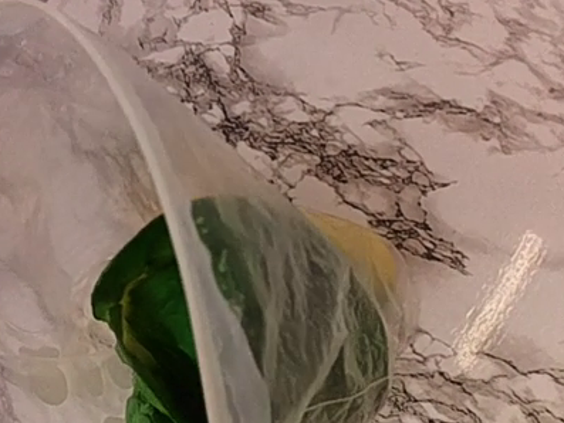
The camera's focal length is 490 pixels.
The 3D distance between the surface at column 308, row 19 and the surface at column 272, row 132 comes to 4 in.
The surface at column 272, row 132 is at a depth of 14 in.
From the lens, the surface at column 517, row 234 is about 11 in away.
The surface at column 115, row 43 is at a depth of 17 in.
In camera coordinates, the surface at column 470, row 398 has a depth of 10 in.
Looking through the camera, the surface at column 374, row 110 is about 13 in away.
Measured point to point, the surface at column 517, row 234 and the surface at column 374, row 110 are 5 in apart.
